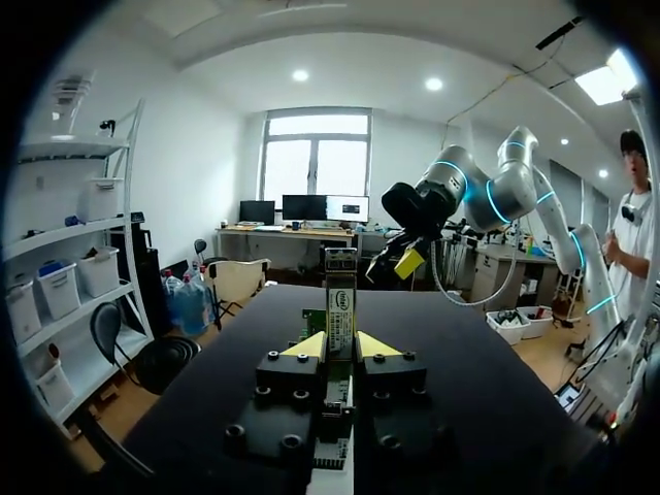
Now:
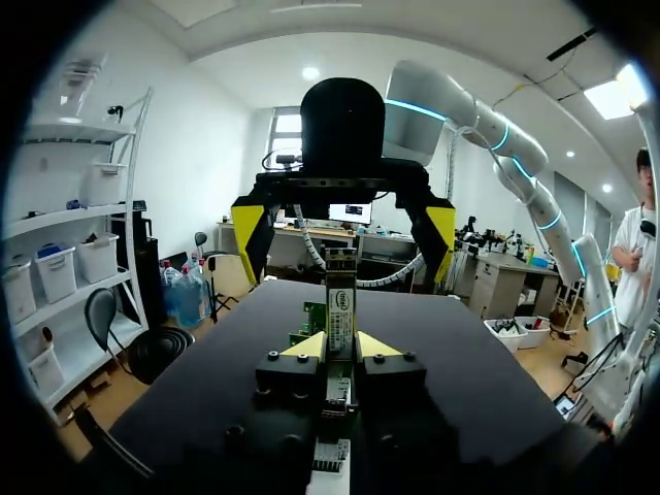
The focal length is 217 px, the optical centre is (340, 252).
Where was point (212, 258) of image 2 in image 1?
[213, 265]
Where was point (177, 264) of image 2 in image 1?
[179, 273]
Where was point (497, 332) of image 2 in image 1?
[500, 324]
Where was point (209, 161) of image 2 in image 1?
[205, 168]
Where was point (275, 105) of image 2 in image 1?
[267, 108]
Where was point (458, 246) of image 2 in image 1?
[457, 240]
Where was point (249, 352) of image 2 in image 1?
[253, 357]
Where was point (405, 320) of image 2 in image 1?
[405, 318]
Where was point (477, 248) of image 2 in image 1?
[476, 240]
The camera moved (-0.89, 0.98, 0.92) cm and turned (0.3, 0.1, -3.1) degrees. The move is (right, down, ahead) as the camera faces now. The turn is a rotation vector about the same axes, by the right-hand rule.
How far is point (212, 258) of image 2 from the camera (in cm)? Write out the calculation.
Match in image 1: (213, 265)
Lens distortion: too large to triangulate
Estimated depth ≈ 124.0 cm
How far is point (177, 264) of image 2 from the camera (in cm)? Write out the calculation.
Match in image 1: (179, 273)
Lens distortion: too large to triangulate
Estimated depth ≈ 185.2 cm
